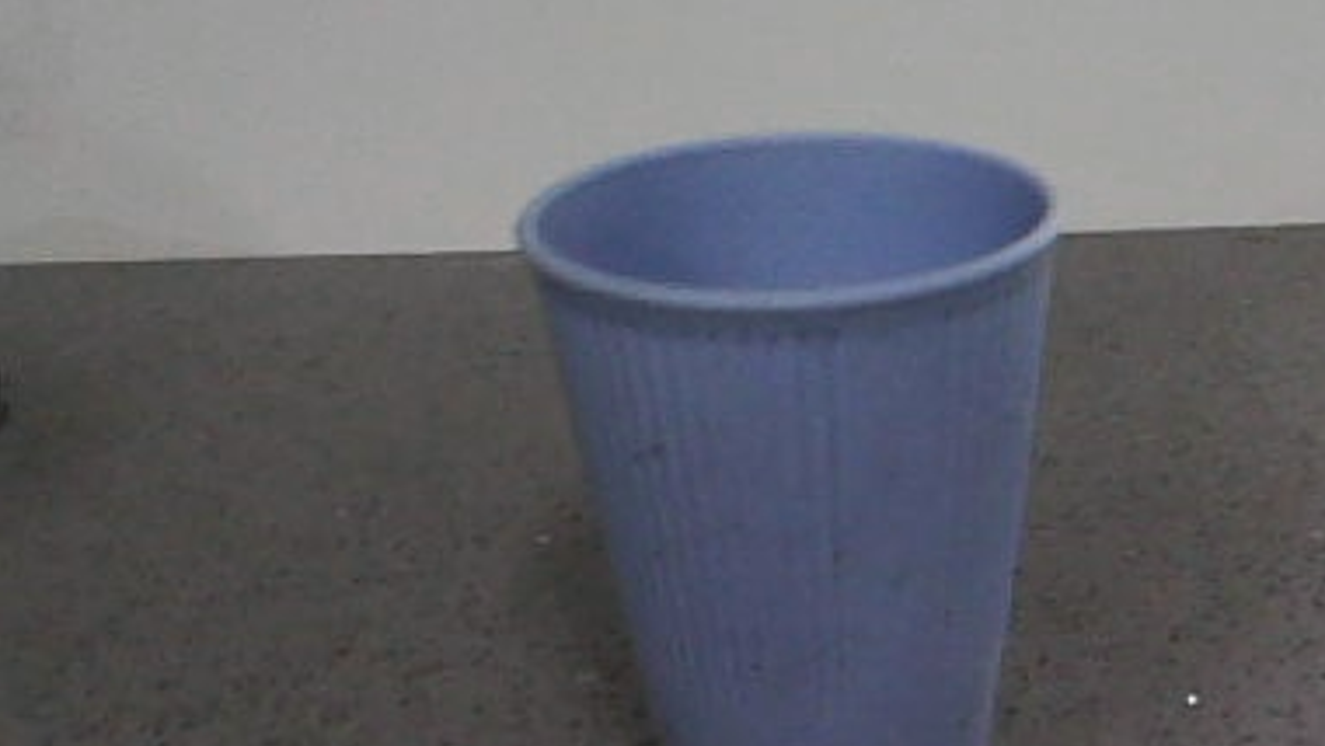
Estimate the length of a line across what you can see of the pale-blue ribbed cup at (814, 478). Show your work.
Physical size ~ 6.8 cm
Edge pixels: (604, 537), (1034, 418)
Apparent size = sqrt((1034 - 604)**2 + (537 - 418)**2) = 446 px
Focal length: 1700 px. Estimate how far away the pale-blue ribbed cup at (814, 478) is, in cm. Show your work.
Distance from the camera = focal length * physical size / apparent size = 1700 * 6.8 / 446 = 25.9 cm
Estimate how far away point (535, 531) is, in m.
0.391
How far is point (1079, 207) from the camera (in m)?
0.553
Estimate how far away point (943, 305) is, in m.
0.229
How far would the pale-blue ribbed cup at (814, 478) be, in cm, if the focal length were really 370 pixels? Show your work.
Distance from the camera = focal length * physical size / apparent size = 370 * 6.8 / 446 = 5.6 cm
